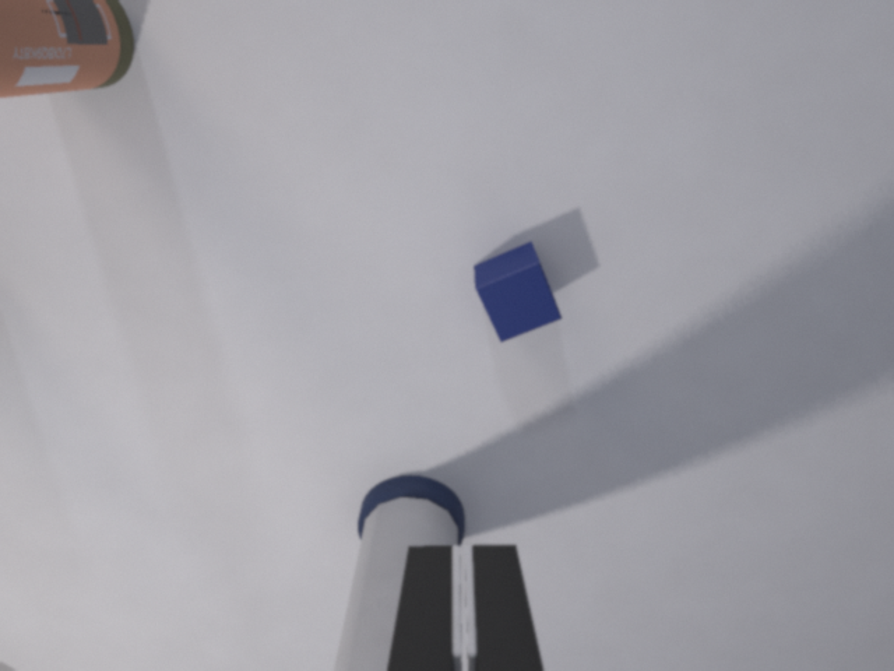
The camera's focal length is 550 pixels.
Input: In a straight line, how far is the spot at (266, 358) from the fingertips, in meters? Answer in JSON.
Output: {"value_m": 0.326}
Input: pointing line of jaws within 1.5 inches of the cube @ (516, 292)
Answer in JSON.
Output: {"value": false}
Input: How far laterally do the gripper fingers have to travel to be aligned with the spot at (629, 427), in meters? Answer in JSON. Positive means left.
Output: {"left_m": -0.136}
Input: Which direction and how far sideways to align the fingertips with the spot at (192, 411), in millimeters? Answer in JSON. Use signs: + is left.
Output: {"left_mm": 204}
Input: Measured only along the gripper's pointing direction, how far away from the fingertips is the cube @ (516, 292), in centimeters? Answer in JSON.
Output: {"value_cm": 23.0}
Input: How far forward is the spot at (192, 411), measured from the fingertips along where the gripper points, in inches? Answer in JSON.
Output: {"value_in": 10.9}
